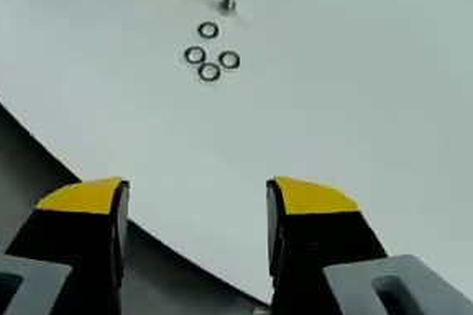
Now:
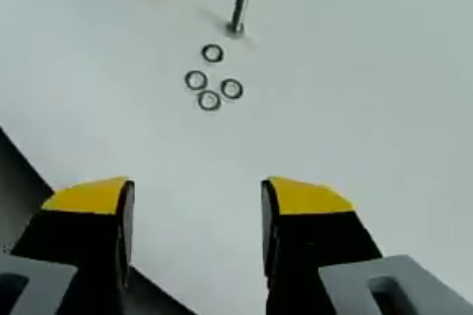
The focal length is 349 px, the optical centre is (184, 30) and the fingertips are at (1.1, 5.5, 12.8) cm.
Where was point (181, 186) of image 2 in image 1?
[187, 155]
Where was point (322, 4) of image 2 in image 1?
out of view
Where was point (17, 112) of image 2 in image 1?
[28, 105]
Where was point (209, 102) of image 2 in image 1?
[209, 73]
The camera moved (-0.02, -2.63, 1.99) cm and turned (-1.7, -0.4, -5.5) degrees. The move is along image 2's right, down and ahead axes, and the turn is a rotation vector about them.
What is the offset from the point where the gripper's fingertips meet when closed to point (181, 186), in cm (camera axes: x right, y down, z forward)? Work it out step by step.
Same point in image 1: (187, 155)
Lens distortion: too large to triangulate
Depth by eye ≈ 22.7 cm
Right of the camera ≈ -0.2 cm
Down from the camera ≈ 11.0 cm
From the fingertips = (right, down, depth) - fingertips = (-0.2, 11.0, 22.7) - (1.1, 5.5, 12.8) = (-1.3, 5.5, 9.9) cm
Between the fingers? no
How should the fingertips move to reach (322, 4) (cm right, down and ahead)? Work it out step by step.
Same point in image 1: out of view, so can't triangulate
Depth by eye ≈ 32.5 cm
Right of the camera ≈ 13.7 cm
Down from the camera ≈ -2.6 cm
From the fingertips = (right, down, depth) - fingertips = (13.7, -2.6, 32.5) - (1.1, 5.5, 12.8) = (12.6, -8.1, 19.7) cm
Between the fingers? no
